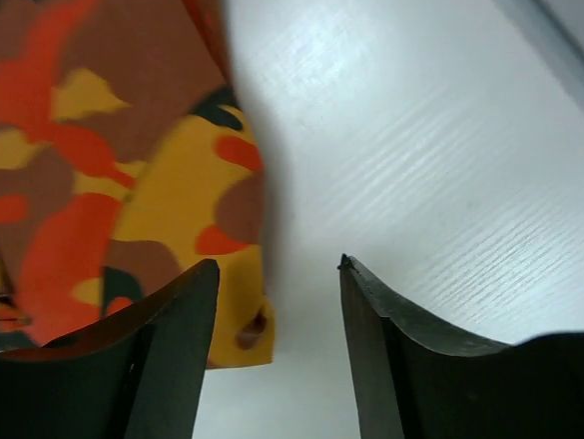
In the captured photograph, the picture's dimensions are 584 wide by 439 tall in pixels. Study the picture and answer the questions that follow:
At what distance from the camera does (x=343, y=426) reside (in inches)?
9.33

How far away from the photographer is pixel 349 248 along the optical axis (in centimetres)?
21.8

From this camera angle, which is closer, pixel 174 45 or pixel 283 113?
pixel 174 45

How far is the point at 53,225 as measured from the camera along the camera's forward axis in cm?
20.9

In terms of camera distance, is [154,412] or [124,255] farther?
[124,255]

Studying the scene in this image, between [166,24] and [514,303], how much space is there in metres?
0.22

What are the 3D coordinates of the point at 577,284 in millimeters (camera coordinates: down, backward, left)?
(33, -201, -147)

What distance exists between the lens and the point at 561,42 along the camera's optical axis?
0.608ft

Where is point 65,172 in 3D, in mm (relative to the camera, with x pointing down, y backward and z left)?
(-24, -201, 116)

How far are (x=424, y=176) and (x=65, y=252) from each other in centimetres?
19.5

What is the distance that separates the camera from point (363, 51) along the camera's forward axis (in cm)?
19.9

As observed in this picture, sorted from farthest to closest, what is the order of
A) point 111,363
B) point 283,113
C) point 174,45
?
point 283,113, point 174,45, point 111,363

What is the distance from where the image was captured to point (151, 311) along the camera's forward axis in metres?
0.09

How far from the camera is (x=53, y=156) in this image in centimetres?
20.0

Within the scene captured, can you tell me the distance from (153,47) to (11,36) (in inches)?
2.95

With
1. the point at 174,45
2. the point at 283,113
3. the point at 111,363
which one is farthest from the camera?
the point at 283,113

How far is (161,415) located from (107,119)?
150 mm

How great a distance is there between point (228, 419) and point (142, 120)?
0.615ft

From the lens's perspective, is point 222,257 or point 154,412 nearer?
point 154,412

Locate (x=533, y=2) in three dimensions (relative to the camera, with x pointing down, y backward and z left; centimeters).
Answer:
(-10.4, -18.5, -11.6)

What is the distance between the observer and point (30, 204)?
0.21m

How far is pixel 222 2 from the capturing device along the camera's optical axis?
20.6 centimetres

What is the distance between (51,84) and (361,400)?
7.79 inches
